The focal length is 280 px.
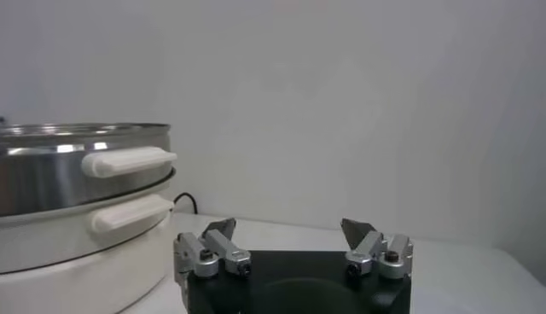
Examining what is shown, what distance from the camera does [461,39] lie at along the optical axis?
18.05 inches

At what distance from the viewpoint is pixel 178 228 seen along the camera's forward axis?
1.923 ft

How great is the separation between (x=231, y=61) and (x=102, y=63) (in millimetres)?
356

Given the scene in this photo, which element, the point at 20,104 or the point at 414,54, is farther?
the point at 20,104

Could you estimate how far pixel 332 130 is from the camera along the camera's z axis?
54.6cm

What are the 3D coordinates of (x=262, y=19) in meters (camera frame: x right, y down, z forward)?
(-0.027, -0.275, 0.551)

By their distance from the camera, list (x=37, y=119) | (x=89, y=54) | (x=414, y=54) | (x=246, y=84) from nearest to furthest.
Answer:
(x=414, y=54) < (x=246, y=84) < (x=89, y=54) < (x=37, y=119)

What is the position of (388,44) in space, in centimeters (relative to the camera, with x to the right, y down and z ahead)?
(19.9, -20.0, 49.1)

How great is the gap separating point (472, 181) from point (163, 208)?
508 mm

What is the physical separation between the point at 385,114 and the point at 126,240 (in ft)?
1.50

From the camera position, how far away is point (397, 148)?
0.52 m

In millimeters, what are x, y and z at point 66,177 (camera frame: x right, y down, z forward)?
(-201, 19, 266)

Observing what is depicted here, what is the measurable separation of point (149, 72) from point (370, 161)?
53.2cm

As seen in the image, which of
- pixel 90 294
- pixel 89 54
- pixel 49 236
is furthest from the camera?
pixel 89 54

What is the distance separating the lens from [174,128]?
2.136ft

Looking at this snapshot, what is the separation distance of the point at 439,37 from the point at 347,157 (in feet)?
0.84

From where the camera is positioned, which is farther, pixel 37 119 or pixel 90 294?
pixel 37 119

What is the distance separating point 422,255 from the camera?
18.67 inches

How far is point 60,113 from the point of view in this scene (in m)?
0.76

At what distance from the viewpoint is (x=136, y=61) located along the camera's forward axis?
0.66 m

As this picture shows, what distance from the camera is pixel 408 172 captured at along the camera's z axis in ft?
1.70

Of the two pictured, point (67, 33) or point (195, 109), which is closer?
point (195, 109)

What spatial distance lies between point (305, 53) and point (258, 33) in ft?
0.35
